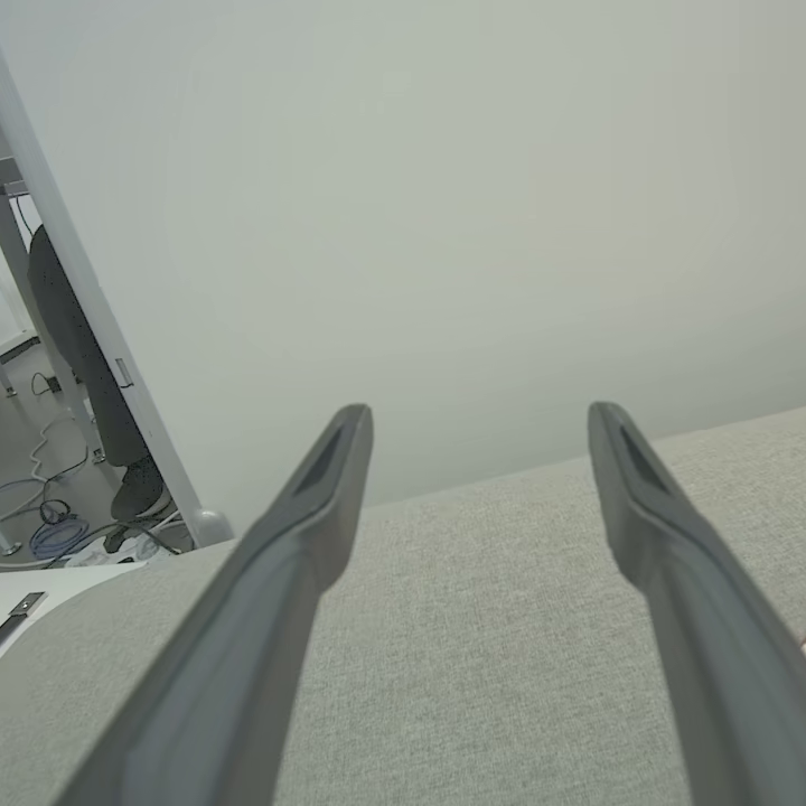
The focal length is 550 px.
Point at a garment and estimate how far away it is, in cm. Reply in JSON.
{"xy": [125, 449], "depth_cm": 109.6}
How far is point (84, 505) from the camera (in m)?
1.237
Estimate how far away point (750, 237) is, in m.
0.603
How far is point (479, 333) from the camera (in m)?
0.619
